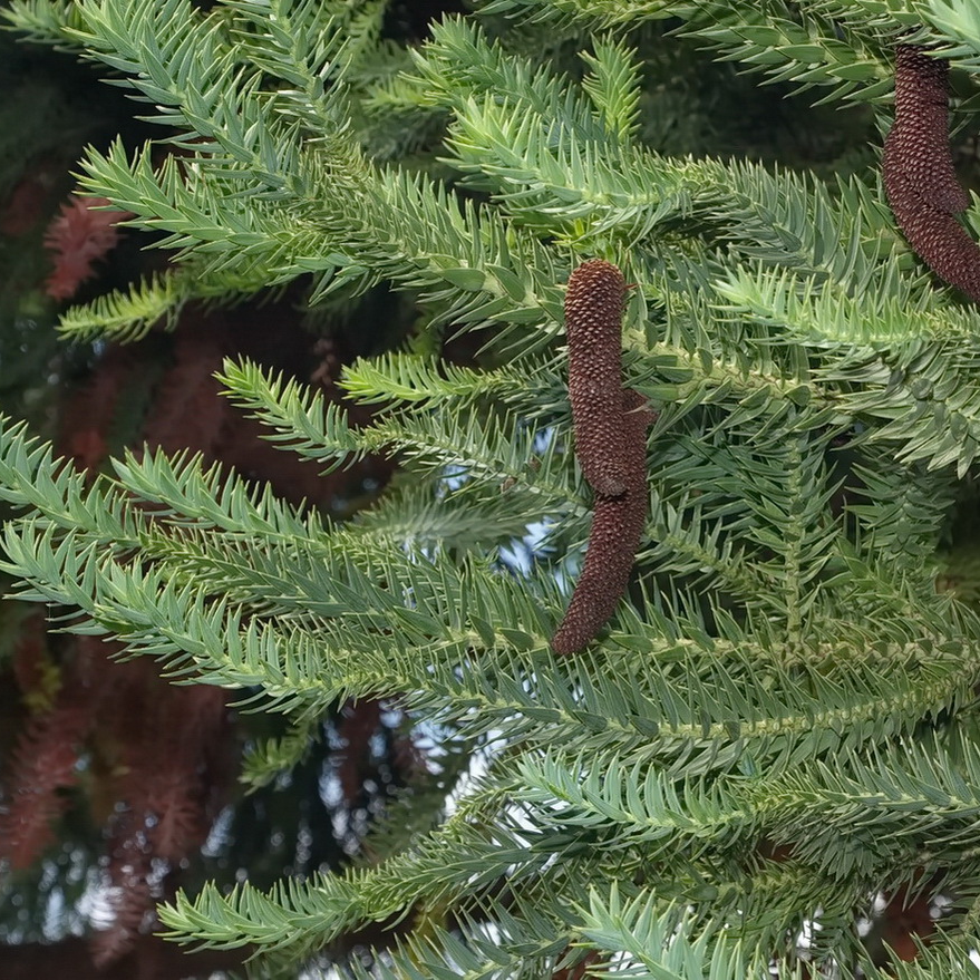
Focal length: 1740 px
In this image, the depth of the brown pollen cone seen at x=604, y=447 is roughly 558 mm.
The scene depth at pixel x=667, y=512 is 645 mm.
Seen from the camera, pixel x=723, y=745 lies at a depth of 594 mm.
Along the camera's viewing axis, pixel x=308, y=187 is 562 mm out.
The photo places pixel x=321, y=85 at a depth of 573 mm.
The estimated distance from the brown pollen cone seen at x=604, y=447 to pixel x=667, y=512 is 93 mm.
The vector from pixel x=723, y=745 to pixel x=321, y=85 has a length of 258 mm.
